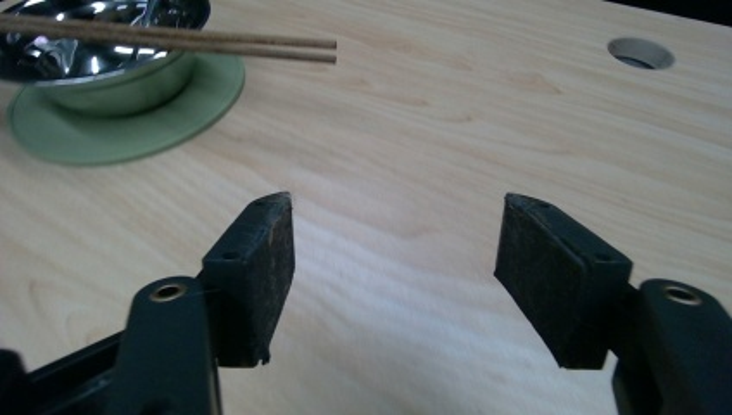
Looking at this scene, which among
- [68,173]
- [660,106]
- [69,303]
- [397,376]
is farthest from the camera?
[660,106]

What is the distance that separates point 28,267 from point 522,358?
0.238 meters

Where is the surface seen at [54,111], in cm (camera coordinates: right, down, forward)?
(-21.2, -6.5, 25.3)

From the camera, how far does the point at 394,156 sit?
9.10 inches

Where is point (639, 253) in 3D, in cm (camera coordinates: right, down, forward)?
(13.9, 2.3, 18.8)

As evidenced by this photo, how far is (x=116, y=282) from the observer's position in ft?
0.591

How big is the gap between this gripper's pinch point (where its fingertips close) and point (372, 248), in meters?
0.080

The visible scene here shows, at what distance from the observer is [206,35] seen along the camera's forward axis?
207mm

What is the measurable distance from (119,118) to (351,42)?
7.22 inches

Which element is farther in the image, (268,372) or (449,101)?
(449,101)

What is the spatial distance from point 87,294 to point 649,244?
0.916ft

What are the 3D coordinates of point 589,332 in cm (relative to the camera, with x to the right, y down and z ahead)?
(4.4, 2.5, 7.3)

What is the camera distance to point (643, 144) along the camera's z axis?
0.237m

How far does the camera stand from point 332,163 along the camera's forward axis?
0.747 feet

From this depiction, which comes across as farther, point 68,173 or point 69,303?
point 68,173

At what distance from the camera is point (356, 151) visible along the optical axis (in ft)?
0.768

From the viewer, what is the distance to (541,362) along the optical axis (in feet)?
0.513

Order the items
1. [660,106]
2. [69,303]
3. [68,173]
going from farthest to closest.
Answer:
1. [660,106]
2. [68,173]
3. [69,303]

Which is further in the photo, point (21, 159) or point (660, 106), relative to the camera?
point (660, 106)

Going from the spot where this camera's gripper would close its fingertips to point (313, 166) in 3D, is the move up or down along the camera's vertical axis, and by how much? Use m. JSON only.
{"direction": "up", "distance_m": 0.031}

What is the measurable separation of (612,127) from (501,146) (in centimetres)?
8.0

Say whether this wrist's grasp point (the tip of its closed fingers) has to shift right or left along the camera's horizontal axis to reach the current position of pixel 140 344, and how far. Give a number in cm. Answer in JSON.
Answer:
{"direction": "left", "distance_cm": 4.2}

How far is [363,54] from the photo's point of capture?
303 mm

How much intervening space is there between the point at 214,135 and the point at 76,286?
0.114 m

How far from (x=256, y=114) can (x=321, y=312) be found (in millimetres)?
150

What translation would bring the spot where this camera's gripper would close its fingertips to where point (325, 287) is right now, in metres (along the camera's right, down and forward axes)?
(-0.028, 0.032, 0.065)

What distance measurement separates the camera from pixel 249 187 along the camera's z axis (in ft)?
0.708
